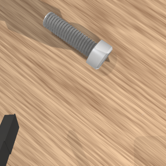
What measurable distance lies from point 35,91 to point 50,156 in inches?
3.06

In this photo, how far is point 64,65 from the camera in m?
0.17

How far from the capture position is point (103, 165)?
176 mm

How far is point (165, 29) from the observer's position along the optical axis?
0.481 feet

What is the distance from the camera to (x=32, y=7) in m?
0.17

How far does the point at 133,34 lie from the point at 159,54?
30 millimetres

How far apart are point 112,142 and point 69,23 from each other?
0.13 meters

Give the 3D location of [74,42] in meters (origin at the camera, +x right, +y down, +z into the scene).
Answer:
(-0.008, -0.036, 0.146)

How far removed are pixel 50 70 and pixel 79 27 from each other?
0.05m

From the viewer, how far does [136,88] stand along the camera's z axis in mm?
158

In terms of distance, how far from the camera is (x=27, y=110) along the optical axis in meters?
0.18

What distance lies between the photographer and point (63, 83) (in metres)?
0.17

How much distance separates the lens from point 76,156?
0.592 feet

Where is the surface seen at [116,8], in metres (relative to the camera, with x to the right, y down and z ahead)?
(0.031, -0.069, 0.152)

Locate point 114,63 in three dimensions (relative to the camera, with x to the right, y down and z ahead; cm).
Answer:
(3.1, -1.9, 15.9)

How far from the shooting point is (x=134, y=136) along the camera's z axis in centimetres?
16.5
